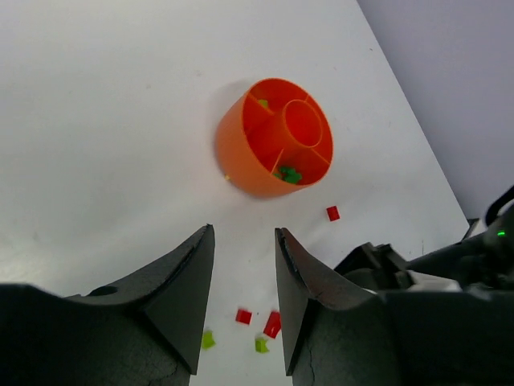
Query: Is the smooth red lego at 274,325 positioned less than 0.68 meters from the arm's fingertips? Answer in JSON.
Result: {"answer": true}
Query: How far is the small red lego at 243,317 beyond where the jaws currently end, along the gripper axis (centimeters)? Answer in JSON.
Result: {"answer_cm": 5.5}
